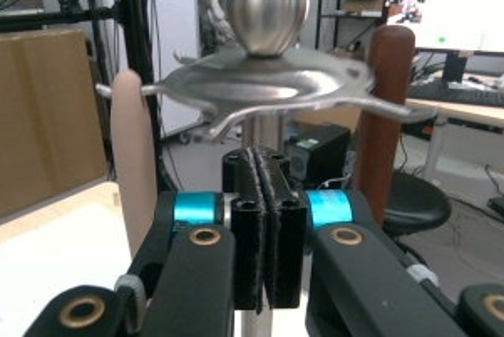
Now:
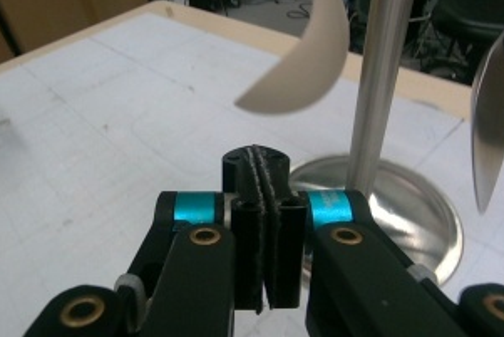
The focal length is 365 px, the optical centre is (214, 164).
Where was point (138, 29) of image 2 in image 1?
[85, 225]
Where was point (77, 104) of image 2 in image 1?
[15, 328]
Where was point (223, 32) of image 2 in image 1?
hidden
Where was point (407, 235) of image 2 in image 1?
out of view
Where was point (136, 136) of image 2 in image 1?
out of view
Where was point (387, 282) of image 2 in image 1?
on the gripper
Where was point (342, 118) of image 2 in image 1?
out of view
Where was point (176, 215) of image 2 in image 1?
on the gripper
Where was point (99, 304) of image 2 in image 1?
on the gripper
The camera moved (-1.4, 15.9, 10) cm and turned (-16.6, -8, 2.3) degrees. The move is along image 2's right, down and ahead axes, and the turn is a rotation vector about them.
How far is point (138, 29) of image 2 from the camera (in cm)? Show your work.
In image 1: (85, 225)
Lens distortion: small
With the camera's turn undone = (85, 225) rotated by (16.6, 8, -2.3) degrees = (141, 122)
Disparity in y = 122 - 29 = 93 px
Pixels from centre = 122 - 164 = -42 px
Depth = (focal length × move down - pixels from centre × move ahead) / disparity = (365 × 15.9 - (-42) × 10) / 93 = (5803.5 - (-420)) / 93 = 6223.5 / 93 = 66.9 cm
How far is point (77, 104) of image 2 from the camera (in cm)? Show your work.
In image 1: (15, 328)
Lens distortion: small
With the camera's turn undone = (15, 328) rotated by (16.6, 8, -2.3) degrees = (93, 213)
Disparity in y = 213 - 104 = 109 px
Pixels from centre = 213 - 164 = 49 px
Depth = (focal length × move down - pixels from centre × move ahead) / disparity = (365 × 15.9 - 49 × 10) / 109 = (5803.5 - 490) / 109 = 5313.5 / 109 = 48.7 cm
